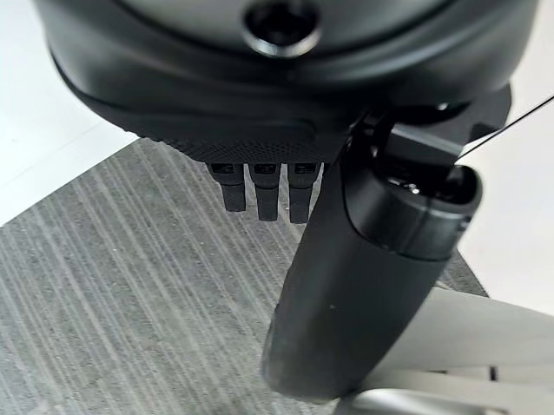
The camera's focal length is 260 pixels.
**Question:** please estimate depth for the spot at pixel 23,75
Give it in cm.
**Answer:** 37.5

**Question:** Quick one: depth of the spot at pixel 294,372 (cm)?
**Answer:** 9.2

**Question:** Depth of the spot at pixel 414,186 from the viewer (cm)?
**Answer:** 5.5

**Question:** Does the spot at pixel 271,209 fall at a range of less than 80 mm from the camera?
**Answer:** No.

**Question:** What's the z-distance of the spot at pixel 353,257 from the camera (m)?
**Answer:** 0.059

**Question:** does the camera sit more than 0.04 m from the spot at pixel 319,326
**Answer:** Yes.

